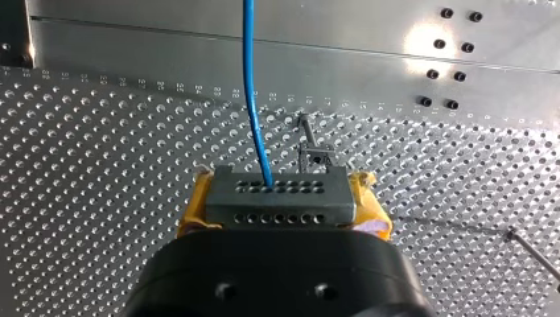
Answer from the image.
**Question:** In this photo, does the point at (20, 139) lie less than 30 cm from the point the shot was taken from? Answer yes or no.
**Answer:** no

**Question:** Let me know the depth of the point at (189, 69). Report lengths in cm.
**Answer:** 44.0 cm

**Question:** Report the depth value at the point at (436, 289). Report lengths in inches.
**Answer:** 21.9 in

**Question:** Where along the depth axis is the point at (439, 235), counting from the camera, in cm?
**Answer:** 52.2 cm

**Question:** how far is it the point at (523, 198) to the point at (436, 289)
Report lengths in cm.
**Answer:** 16.7 cm

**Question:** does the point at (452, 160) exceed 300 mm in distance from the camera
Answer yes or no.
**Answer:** yes

